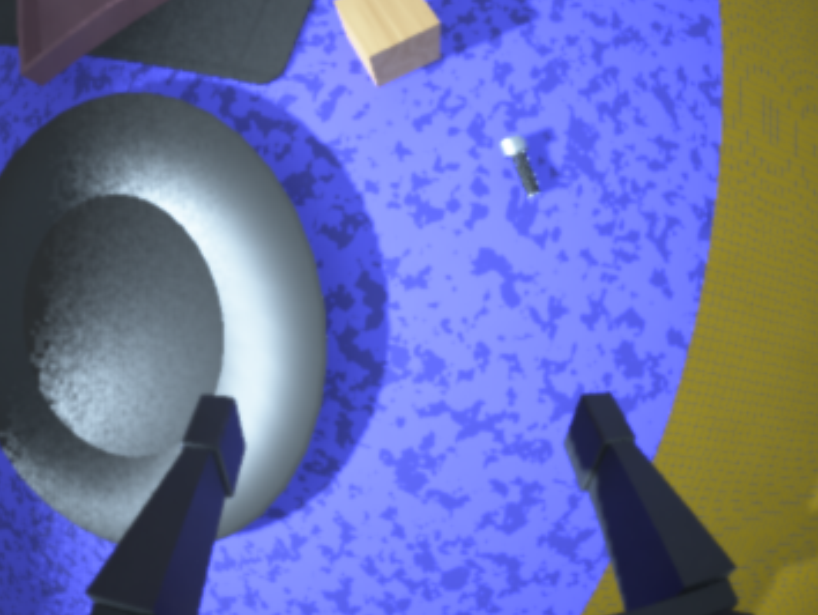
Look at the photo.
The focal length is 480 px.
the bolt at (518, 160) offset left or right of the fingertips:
5.5 cm to the right
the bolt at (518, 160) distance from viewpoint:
19.5 cm
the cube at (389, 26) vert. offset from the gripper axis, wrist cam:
8.3 cm up
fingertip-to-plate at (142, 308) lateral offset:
12.3 cm to the left
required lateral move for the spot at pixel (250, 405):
left
